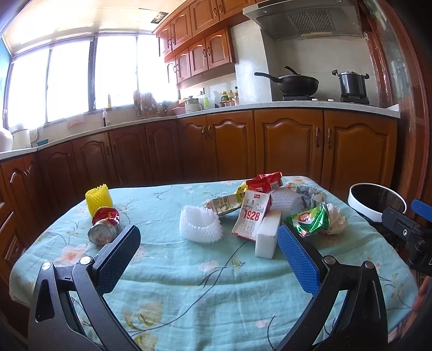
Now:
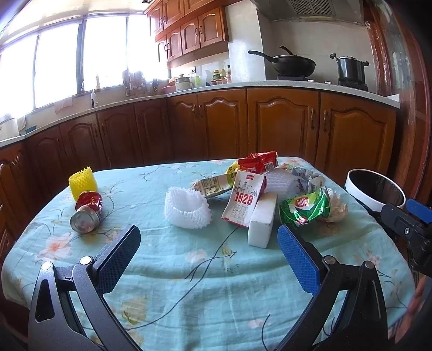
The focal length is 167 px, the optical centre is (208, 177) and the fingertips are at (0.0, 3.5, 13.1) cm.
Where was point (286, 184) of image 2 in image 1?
[290, 202]
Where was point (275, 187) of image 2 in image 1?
[280, 204]
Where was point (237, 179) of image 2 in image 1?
[245, 198]
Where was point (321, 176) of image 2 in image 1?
[323, 193]
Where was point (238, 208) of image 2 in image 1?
[247, 224]
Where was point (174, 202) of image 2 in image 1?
[188, 219]
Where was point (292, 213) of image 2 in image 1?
[294, 227]
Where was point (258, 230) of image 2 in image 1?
[264, 243]
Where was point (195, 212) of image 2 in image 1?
[208, 228]
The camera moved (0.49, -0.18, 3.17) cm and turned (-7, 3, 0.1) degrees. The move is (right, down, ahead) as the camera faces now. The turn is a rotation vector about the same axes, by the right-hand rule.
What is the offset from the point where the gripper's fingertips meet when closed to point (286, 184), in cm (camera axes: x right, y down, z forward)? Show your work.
Match in image 1: (290, 202)
Lens distortion: small
Without the rotation = (290, 202) rotated by (7, -3, -0.1) degrees = (279, 181)
Disparity in x = 279 − 286 = -7 px, too small to triangulate
Depth ≈ 26.4 cm
Right of the camera ≈ 13.4 cm
Down from the camera ≈ 1.3 cm
Offset = (right, down, depth) − fingertips = (13.4, 1.3, 26.4) − (0.0, 3.5, 13.1) = (13.4, -2.2, 13.3) cm
Would the fingertips close on that exact spot? no
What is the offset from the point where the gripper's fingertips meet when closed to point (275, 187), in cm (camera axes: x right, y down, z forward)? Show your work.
Match in image 1: (280, 204)
Lens distortion: small
Without the rotation = (280, 204) rotated by (7, -3, -0.1) degrees = (269, 183)
Disparity in x = 269 − 275 = -6 px, too small to triangulate
Depth ≈ 27.1 cm
Right of the camera ≈ 11.6 cm
Down from the camera ≈ 1.7 cm
Offset = (right, down, depth) − fingertips = (11.6, 1.7, 27.1) − (0.0, 3.5, 13.1) = (11.6, -1.8, 14.0) cm
Would the fingertips close on that exact spot? no
